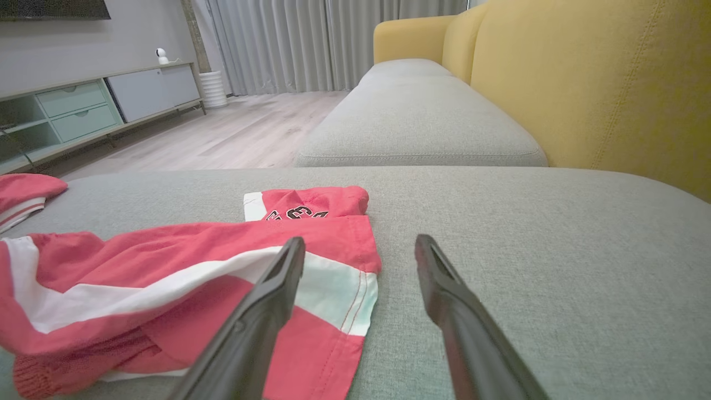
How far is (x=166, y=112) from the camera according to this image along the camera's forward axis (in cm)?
232.3

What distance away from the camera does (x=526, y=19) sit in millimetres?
729

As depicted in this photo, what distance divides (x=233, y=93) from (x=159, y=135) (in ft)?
6.026

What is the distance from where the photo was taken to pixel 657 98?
38.7 cm

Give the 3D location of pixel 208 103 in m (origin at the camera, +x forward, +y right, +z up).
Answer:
(2.979, -1.625, 1.312)

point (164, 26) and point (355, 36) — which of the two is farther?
point (355, 36)

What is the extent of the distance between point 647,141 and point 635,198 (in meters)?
0.221

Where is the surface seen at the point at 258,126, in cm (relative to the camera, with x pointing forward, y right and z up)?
(220.2, -79.2, 77.3)

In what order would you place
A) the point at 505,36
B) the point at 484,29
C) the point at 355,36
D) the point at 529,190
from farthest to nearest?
the point at 355,36
the point at 484,29
the point at 505,36
the point at 529,190

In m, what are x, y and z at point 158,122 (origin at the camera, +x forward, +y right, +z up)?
(2.665, -1.968, 0.995)

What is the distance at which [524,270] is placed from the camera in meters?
0.208

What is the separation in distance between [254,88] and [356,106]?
11.380 feet

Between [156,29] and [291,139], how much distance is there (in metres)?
2.040

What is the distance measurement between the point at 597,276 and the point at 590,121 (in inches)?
16.40

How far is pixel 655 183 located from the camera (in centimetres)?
34.8

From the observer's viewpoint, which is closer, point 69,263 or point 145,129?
point 69,263

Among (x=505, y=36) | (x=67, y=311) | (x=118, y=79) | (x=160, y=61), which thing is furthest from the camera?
(x=160, y=61)

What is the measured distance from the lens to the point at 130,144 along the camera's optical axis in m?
2.070

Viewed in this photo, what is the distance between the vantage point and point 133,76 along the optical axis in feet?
6.479

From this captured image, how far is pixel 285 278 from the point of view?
3.36 inches

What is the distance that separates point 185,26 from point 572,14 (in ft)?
11.936

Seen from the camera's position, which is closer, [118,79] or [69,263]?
[69,263]

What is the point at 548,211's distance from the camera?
275mm
